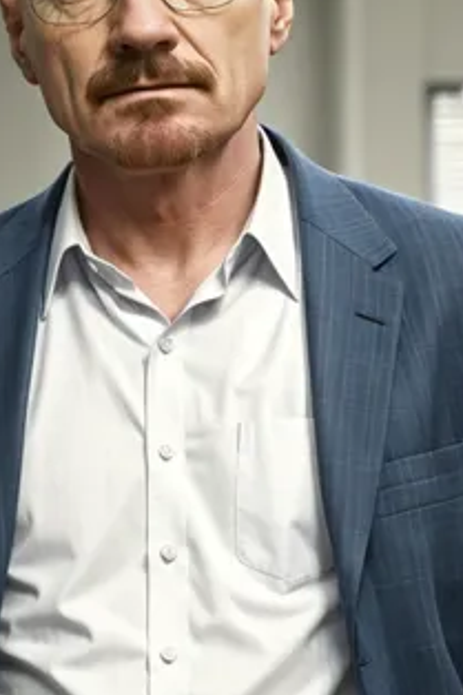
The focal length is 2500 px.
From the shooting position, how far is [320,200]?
5.69ft

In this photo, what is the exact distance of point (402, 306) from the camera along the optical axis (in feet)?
5.48

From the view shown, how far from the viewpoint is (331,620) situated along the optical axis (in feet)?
5.21

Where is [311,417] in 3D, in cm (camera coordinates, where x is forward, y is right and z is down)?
(163, 5, 5)

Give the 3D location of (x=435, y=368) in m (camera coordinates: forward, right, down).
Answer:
(1.65, 0.13, 0.01)

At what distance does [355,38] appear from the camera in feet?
21.7

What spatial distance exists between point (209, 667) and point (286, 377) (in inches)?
8.1

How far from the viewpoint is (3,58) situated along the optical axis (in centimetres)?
673

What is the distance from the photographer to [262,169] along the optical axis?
1.76m

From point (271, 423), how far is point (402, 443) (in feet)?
0.28

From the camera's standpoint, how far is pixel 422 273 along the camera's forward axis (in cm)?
169

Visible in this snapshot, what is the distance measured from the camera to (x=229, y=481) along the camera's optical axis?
162cm

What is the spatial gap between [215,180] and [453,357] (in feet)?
0.67

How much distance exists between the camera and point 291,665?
1.57 metres

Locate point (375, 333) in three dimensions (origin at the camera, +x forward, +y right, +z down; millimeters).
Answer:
(1646, 94, -9)

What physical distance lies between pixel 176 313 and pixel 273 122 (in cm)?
516

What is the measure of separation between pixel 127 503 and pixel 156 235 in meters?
0.20

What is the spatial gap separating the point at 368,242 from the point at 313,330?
9 cm
